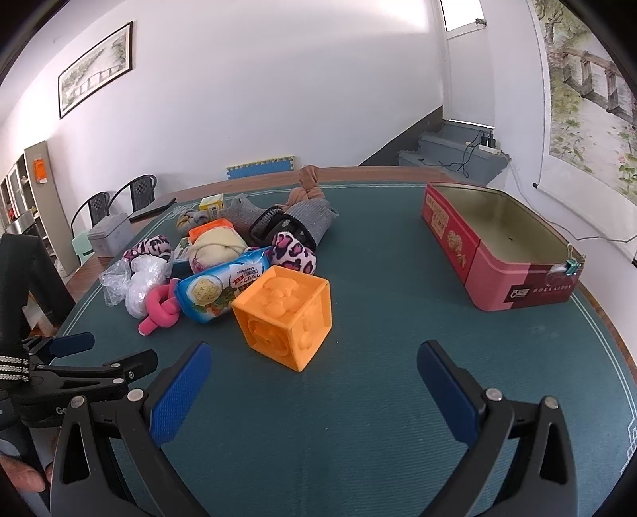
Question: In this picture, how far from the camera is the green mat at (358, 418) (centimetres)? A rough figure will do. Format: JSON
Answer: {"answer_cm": 14}

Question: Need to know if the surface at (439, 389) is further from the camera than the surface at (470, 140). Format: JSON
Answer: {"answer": false}

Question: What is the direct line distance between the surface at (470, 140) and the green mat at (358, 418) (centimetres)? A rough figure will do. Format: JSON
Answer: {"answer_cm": 203}

